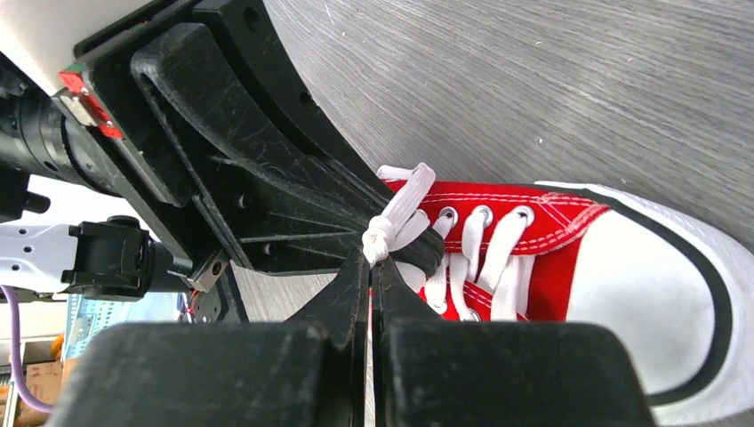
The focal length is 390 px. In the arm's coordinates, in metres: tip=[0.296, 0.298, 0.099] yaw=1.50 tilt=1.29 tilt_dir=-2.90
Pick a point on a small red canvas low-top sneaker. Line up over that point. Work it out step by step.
Small red canvas low-top sneaker: pixel (569, 253)
Going straight down, the gripper lands at: (486, 276)
Error right in the picture ≈ 0.060 m
Error up in the picture ≈ -0.001 m
Picture right, in the arm's axes = (cos(yaw), sin(yaw)) = (cos(1.50), sin(1.50)) = (0.071, 0.997)
Picture up, in the arm's axes = (-sin(yaw), cos(yaw)) = (-0.997, 0.071)
Move = error right × picture right + error up × picture up = 0.060 × (0.071, 0.997) + (-0.001) × (-0.997, 0.071) = (0.005, 0.060) m
Goal = tip + move = (0.296, 0.298) + (0.005, 0.060) = (0.301, 0.358) m
Length of the move = √(0.005² + 0.060²) = 0.060 m
Lined up before the move (within 0.02 m)? 0.060 ≥ 0.02, so no
